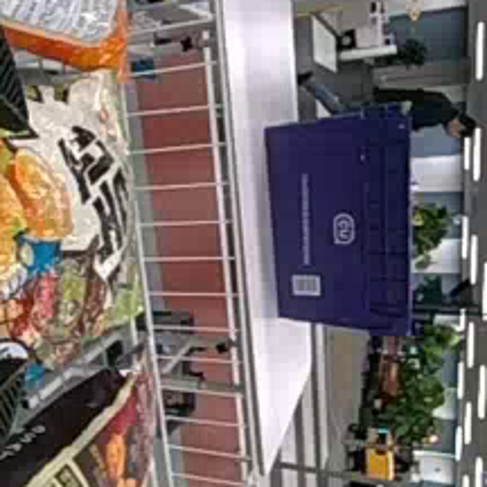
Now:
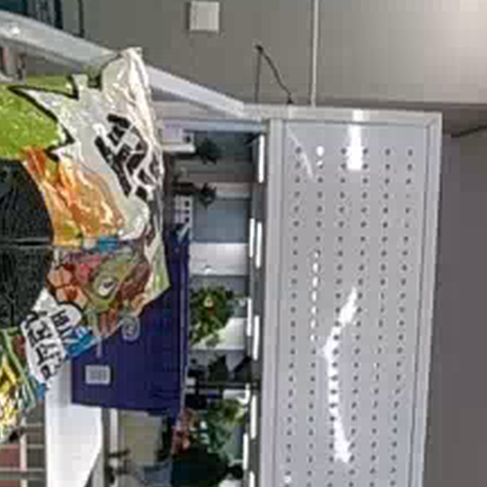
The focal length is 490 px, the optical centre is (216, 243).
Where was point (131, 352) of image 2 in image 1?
[343, 259]
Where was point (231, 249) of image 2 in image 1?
[443, 162]
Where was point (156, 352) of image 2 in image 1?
[374, 259]
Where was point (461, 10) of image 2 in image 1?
out of view
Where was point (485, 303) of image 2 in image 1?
out of view
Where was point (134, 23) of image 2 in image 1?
out of view
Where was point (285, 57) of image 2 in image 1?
out of view
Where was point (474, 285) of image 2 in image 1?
out of view
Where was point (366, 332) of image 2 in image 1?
out of view
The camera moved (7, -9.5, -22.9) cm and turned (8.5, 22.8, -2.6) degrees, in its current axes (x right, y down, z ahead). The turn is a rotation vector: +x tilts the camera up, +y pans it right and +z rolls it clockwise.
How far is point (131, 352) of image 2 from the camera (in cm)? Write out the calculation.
Match in image 1: (343, 259)
Lens distortion: small
Without the rotation = (343, 259) rotated by (-8.5, -22.8, 2.6) degrees = (142, 334)
Parallax in y = 334 - 352 = -18 px
Pixels from centre = 334 - 243 = 91 px
Depth = (focal length * move down - pixels from centre * move ahead) / parallax = (490 * (-9.5) - 91 * (-22.9)) / (-18) = (-4655 - (-2083.9)) / (-18) = -2571.1 / (-18) = 142.8 cm
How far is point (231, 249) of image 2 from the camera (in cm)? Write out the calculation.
Match in image 1: (443, 162)
Lens distortion: small
Without the rotation = (443, 162) rotated by (-8.5, -22.8, 2.6) degrees = (234, 245)
Parallax in y = 245 - 249 = -4 px, too small to triangulate
Depth by eye: about 1074.6 cm
